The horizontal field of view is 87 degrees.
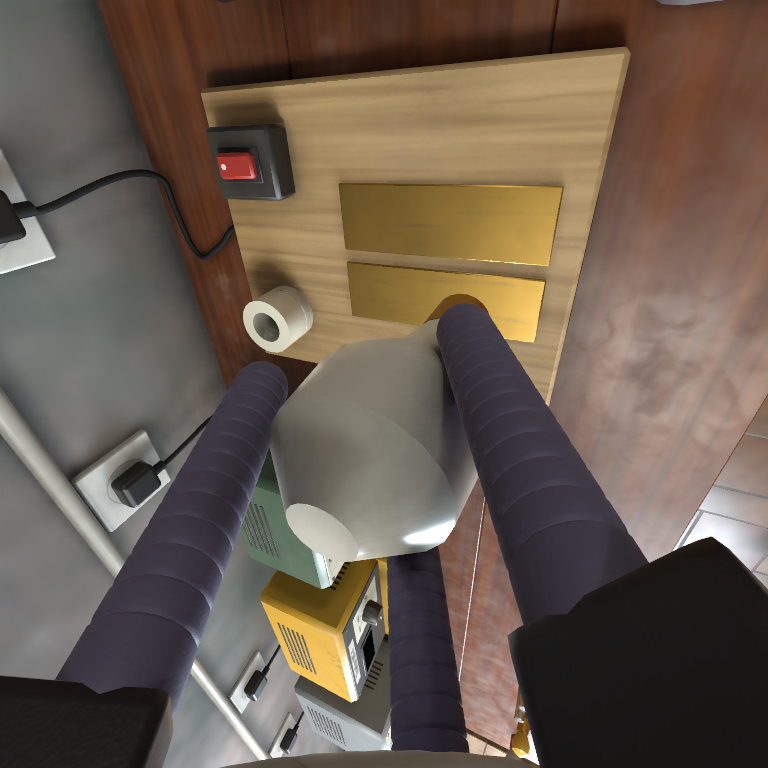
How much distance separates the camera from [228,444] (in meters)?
0.09

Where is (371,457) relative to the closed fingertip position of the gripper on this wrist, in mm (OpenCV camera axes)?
(0, 12, -53)

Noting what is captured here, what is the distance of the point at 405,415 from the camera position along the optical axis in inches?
3.56

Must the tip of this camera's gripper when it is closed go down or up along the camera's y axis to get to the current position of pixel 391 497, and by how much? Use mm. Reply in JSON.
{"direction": "down", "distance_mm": 21}

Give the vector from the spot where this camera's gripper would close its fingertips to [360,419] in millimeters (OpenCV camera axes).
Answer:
(-3, 4, -52)

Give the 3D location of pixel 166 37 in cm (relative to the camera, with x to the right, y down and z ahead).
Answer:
(-17.6, -28.0, 32.2)

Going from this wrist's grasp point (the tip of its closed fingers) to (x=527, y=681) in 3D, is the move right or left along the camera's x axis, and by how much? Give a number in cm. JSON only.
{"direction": "right", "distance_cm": 1.7}

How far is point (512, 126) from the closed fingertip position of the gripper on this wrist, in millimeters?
206

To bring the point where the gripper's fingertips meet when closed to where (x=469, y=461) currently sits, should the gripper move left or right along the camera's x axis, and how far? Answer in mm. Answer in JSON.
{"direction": "right", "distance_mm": 24}

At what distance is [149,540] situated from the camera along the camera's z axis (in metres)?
0.07

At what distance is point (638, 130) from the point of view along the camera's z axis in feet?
0.78

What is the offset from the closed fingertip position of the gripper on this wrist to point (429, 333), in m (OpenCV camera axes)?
(0.018, -0.022, 0.001)

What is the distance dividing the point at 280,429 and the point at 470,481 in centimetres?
5.1

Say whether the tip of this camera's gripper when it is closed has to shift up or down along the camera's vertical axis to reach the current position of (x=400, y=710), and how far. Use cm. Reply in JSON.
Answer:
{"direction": "down", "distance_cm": 6.8}

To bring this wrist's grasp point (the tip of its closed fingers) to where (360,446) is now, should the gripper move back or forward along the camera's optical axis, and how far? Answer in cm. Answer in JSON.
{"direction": "back", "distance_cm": 5.2}

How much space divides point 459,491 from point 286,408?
1.86 inches

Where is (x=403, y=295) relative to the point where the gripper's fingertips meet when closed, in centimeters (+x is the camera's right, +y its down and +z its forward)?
(1.9, -7.8, 19.1)

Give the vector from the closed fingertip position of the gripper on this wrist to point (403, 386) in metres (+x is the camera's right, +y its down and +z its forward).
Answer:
(0.007, -0.003, -0.045)

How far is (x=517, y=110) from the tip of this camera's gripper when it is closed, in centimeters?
20.9

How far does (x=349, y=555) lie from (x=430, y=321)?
94 millimetres
